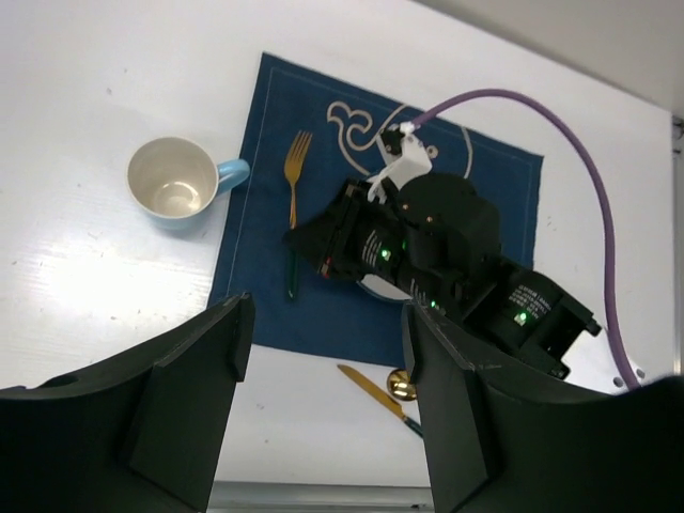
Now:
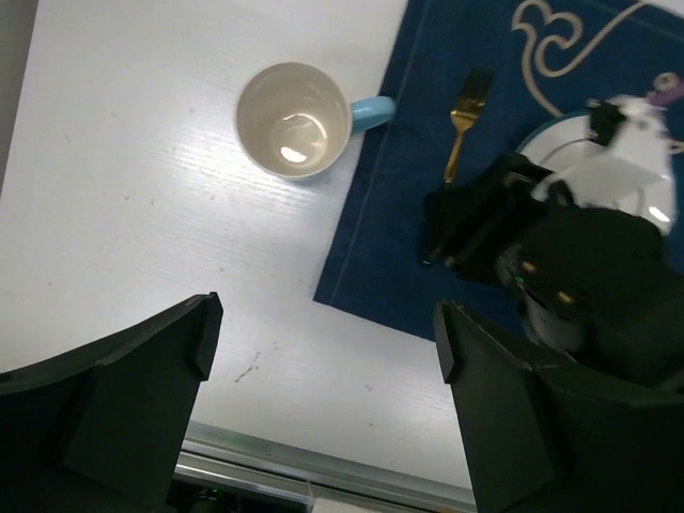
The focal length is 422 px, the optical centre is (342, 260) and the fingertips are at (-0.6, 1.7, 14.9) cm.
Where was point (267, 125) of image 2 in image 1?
[151, 191]
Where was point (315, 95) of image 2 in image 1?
[188, 164]
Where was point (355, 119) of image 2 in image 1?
[221, 177]
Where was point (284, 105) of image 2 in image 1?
[163, 173]
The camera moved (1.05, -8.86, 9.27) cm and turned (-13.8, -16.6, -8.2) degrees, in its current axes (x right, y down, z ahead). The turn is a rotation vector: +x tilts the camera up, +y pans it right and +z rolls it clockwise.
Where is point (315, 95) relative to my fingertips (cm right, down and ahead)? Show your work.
Same point in image 1: (188, 164)
Lens distortion: small
With the camera's turn undone = (188, 164) rotated by (13.8, 16.6, 8.2) degrees = (332, 44)
Parallax in y = 44 - 95 = -51 px
Pixels from centre = 44 - 260 = -216 px
Depth = (focal length · move down - pixels from centre · move ahead) / parallax = (422 · (-8.86) - (-216) · 9.27) / (-51) = (-3738.92 - (-2002.32)) / (-51) = -1736.6 / (-51) = 34.1 cm
Right of the camera = (x - centre x) · depth / focal length = (315 - 342) · 34.1 / 422 = -2.2 cm
Down from the camera = (y - centre y) · depth / focal length = (95 - 260) · 34.1 / 422 = -13.3 cm
From the fingertips = (right, down, depth) - fingertips = (-2.2, -13.3, 34.1) - (-0.6, 1.7, 14.9) = (-1.6, -15.0, 19.2) cm
Between the fingers? no
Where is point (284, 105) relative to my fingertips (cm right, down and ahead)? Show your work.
Same point in image 1: (163, 173)
Lens distortion: small
With the camera's turn undone = (163, 173) rotated by (13.8, 16.6, 8.2) degrees = (307, 53)
Parallax in y = 53 - 105 = -52 px
Pixels from centre = 53 - 260 = -207 px
Depth = (focal length · move down - pixels from centre · move ahead) / parallax = (422 · (-8.86) - (-207) · 9.27) / (-52) = (-3738.92 - (-1918.89)) / (-52) = -1820.03 / (-52) = 35.0 cm
Right of the camera = (x - centre x) · depth / focal length = (284 - 342) · 35.0 / 422 = -4.8 cm
Down from the camera = (y - centre y) · depth / focal length = (105 - 260) · 35.0 / 422 = -12.9 cm
From the fingertips = (right, down, depth) - fingertips = (-4.8, -12.9, 35.0) - (-0.6, 1.7, 14.9) = (-4.2, -14.6, 20.1) cm
Between the fingers? no
